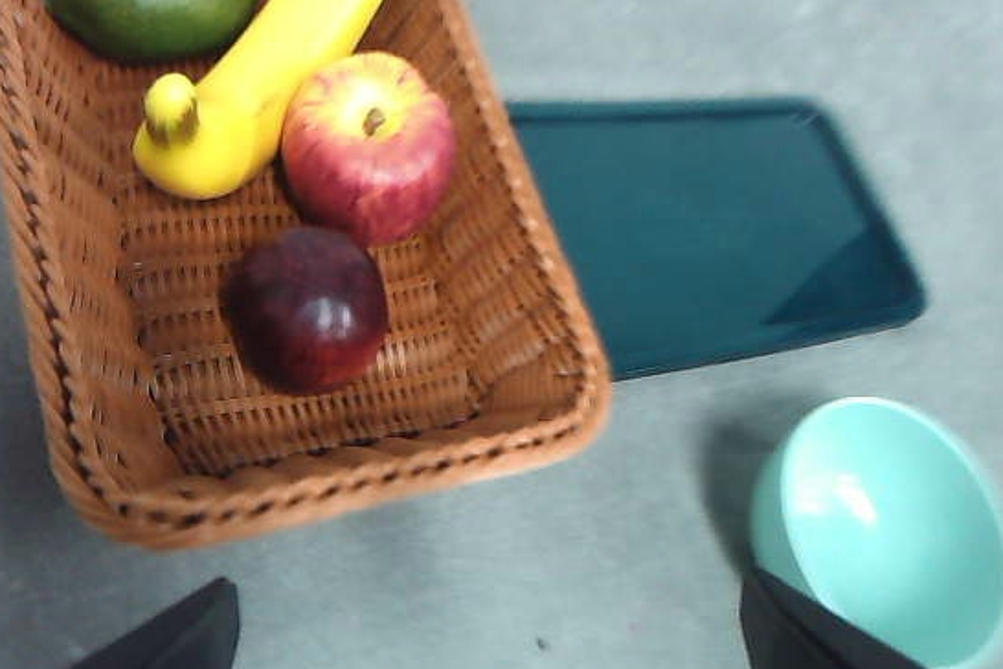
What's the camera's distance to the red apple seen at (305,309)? Its depth is about 28.8 cm.
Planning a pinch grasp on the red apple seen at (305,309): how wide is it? That'd be about 5.8 cm.
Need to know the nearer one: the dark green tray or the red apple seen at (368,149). That would be the red apple.
